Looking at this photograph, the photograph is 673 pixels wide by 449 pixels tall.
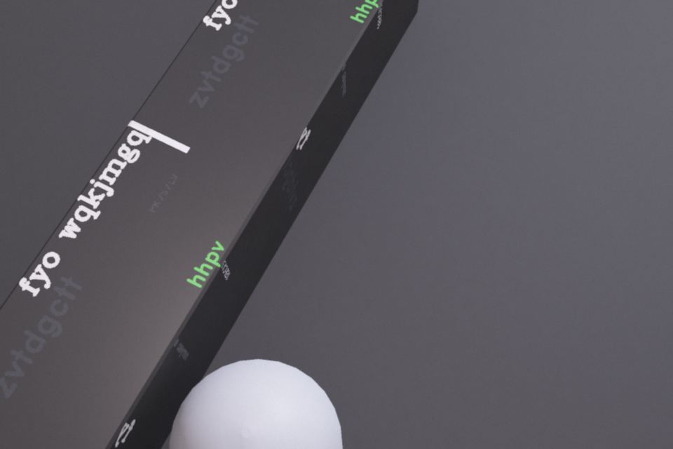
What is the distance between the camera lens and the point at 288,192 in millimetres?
235

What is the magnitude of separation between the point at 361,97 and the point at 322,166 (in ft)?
0.09

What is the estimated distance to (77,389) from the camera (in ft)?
0.64

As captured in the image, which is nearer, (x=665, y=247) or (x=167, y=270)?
(x=167, y=270)

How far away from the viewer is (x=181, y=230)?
8.31 inches

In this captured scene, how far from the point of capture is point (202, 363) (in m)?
0.23

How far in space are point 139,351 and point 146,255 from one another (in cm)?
2.4

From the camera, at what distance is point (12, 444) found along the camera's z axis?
19.1cm

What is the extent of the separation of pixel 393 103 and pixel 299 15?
0.05 metres

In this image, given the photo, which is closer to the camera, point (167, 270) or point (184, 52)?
point (167, 270)

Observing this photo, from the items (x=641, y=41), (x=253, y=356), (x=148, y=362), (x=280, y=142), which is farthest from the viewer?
(x=641, y=41)

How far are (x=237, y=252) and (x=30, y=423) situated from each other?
0.206ft

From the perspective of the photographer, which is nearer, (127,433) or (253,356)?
(127,433)

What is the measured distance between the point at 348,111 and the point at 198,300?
83 mm

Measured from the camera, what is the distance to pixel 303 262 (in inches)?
9.89

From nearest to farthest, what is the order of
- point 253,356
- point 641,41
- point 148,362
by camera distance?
1. point 148,362
2. point 253,356
3. point 641,41

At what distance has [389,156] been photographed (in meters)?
0.26

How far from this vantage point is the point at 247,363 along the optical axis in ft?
0.68

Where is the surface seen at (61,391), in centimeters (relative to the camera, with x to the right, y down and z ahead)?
(-6.4, 3.9, 19.6)

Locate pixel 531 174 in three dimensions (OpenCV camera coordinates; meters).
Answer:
(0.060, -0.016, 0.261)

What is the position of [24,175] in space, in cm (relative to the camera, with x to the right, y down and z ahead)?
(-9.7, -1.5, 26.4)

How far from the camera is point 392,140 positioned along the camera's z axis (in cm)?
26.7
